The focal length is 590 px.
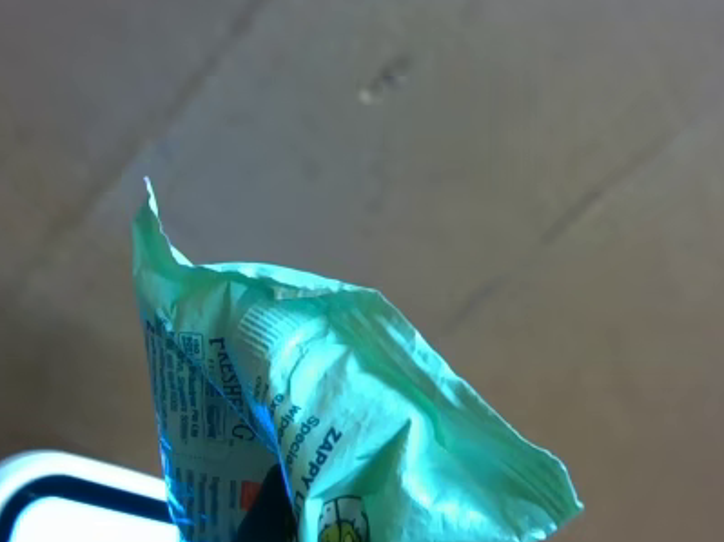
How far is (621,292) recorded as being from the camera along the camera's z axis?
0.900ft

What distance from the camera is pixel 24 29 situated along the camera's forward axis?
0.17m

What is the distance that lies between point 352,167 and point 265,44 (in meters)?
0.05

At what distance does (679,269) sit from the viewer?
0.27m

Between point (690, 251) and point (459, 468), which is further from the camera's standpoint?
point (690, 251)

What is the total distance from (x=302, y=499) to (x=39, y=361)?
0.20 meters

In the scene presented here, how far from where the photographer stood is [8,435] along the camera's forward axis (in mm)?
241

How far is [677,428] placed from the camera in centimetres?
34.2

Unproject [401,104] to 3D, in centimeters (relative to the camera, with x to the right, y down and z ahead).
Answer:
(1.4, -5.7, 20.3)

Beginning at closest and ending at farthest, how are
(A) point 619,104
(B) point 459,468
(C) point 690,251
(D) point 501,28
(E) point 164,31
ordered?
1. (B) point 459,468
2. (E) point 164,31
3. (D) point 501,28
4. (A) point 619,104
5. (C) point 690,251

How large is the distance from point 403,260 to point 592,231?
83 millimetres

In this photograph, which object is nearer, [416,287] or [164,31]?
[164,31]

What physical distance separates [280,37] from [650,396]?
26.8cm

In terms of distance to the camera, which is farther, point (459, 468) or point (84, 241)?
point (84, 241)

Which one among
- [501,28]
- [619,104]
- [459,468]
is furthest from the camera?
[619,104]

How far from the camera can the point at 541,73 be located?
0.21 metres

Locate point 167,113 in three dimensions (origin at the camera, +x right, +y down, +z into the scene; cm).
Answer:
(-6.2, -5.1, 18.9)

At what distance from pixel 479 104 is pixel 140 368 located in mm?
168

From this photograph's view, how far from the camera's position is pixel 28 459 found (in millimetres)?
152

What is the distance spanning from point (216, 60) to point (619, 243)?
0.18 m

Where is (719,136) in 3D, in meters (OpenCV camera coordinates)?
(0.143, -0.054, 0.239)

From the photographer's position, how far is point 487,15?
194 mm

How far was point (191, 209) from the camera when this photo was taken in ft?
0.68
